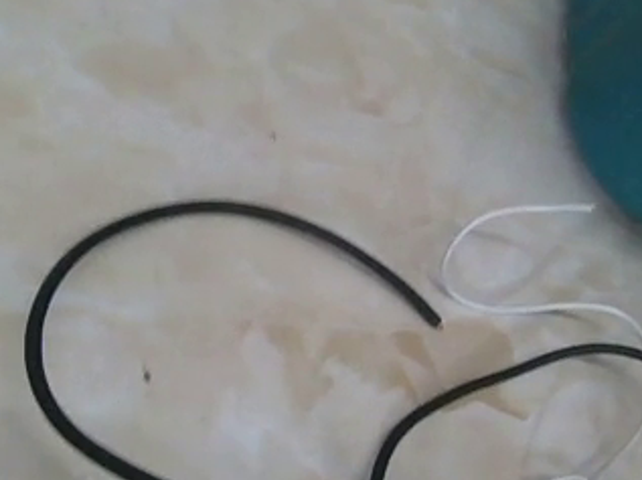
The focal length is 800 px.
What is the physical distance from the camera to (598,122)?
0.25 m

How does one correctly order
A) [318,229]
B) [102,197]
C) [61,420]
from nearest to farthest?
[61,420]
[102,197]
[318,229]

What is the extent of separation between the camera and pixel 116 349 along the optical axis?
0.17 meters

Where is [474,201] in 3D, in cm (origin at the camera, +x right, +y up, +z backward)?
(4.5, 1.1, -23.9)

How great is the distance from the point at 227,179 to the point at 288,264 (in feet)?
0.09

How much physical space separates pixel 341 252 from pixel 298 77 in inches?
2.01

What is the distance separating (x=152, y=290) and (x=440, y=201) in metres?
0.09

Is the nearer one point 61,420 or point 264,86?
point 61,420

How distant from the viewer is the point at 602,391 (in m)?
0.24

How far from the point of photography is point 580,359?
238 millimetres

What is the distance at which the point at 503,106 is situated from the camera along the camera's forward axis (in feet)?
0.85

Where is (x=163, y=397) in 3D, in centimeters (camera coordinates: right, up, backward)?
(-3.5, -3.5, -17.2)

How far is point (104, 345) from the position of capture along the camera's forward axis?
0.17m

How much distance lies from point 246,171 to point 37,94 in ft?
0.17

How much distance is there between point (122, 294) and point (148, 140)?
40mm

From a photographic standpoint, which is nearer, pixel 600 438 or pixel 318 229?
pixel 318 229

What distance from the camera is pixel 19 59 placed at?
7.24 inches

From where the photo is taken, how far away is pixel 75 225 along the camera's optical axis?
0.579 ft

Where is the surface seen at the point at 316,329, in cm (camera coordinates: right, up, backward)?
(-0.1, -2.2, -19.7)

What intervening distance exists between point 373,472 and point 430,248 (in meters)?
0.07

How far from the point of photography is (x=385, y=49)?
9.55 inches

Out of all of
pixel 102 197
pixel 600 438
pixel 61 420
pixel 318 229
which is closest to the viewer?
pixel 61 420

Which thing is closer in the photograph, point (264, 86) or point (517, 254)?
point (264, 86)
